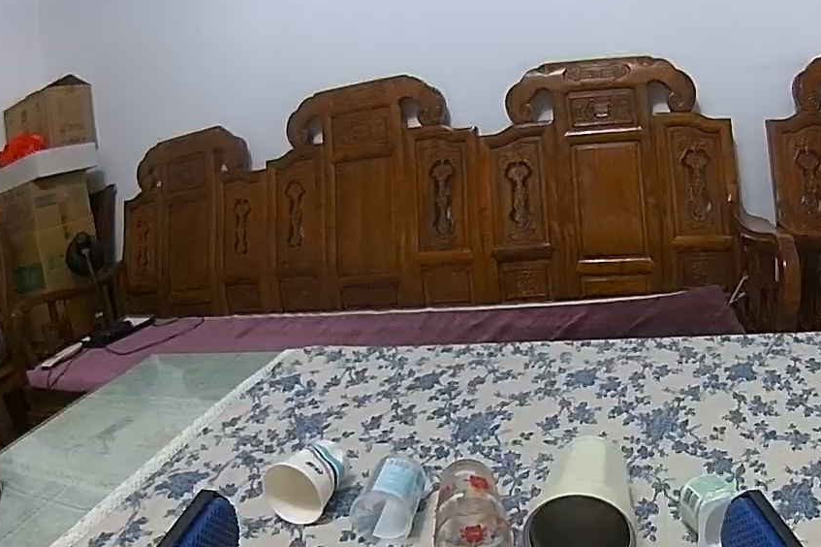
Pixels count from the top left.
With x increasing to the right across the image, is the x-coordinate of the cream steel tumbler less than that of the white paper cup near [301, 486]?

No.

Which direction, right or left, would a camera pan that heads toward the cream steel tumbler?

Right.

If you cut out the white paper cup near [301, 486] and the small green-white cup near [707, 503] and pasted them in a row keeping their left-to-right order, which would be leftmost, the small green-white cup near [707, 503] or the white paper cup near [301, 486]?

The white paper cup.

